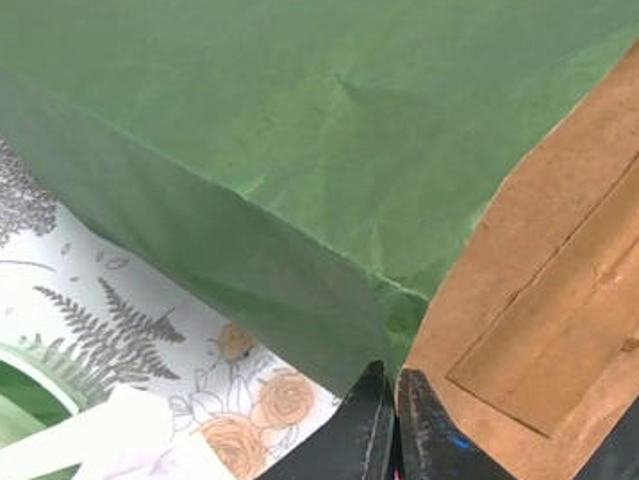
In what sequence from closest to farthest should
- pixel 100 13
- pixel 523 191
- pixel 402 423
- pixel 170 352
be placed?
pixel 402 423
pixel 100 13
pixel 523 191
pixel 170 352

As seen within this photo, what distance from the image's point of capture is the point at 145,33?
0.183 metres

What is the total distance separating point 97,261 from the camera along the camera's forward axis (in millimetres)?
350

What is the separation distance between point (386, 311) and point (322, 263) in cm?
1.7

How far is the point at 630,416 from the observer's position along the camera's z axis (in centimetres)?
41.4

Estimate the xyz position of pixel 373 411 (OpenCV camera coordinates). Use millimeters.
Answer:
(9, 27, 110)

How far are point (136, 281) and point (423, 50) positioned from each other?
0.245 m

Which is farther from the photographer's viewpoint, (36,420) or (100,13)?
(36,420)

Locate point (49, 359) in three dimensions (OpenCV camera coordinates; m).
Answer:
(-0.124, 0.056, 0.336)

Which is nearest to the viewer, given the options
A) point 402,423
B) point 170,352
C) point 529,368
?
point 402,423

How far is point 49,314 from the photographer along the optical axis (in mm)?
341

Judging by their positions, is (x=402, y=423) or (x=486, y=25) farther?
(x=486, y=25)

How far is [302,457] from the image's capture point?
92mm

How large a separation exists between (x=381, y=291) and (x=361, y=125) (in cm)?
3.8

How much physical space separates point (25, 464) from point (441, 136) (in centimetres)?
15.7

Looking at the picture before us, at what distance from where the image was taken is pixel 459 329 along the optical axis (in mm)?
231

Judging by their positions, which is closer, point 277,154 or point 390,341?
point 390,341

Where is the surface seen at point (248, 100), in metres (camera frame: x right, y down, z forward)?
(-0.014, -0.029, 0.152)

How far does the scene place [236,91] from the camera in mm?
155

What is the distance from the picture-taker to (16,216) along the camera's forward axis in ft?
1.131

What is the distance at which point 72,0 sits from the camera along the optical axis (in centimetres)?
20.8

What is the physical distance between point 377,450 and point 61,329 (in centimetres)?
27.9

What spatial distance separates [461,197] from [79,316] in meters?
0.270
